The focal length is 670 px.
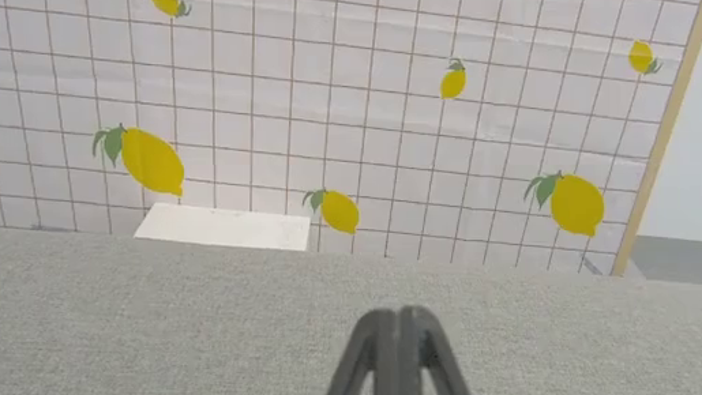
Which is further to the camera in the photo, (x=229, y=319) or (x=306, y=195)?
(x=306, y=195)

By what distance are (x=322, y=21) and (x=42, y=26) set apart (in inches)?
13.72

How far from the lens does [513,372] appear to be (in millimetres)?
332

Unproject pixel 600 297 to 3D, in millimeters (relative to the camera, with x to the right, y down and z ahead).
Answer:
(158, 63, 416)

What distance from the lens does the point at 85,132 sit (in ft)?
3.064

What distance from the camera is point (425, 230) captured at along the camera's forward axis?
98.7 centimetres

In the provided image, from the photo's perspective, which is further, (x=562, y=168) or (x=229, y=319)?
(x=562, y=168)

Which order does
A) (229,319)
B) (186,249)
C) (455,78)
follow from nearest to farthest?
(229,319) → (186,249) → (455,78)

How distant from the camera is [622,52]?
2.880 feet

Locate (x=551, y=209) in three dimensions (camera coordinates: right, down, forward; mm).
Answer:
(289, 17, 968)

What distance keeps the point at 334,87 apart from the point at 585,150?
0.354 metres

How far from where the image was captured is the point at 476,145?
93.0cm

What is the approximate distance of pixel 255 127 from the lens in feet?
3.037

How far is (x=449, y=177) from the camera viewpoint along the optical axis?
0.951 meters

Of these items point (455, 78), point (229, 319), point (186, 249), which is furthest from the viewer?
point (455, 78)

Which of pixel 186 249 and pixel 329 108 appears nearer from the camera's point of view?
pixel 186 249

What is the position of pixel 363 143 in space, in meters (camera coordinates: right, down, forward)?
(0.017, -0.072, 0.933)

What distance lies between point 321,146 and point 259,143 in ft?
0.274

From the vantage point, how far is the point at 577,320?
1.267 feet

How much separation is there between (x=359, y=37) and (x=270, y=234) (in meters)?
0.284

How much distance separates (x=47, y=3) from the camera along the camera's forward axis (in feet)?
2.835

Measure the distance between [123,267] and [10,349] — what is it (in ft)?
0.312

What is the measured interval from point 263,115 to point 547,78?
0.375 metres
